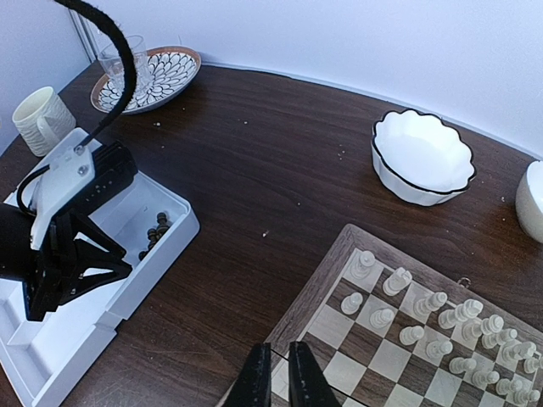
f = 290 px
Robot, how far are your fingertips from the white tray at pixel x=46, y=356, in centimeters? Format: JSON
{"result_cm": 31.0}
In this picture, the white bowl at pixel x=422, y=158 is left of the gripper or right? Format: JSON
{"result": "right"}
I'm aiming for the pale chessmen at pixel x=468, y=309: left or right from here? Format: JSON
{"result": "right"}
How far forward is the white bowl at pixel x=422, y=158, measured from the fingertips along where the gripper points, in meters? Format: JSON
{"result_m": 0.282}
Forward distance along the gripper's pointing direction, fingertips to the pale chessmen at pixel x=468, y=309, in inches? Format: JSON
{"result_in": 2.7}
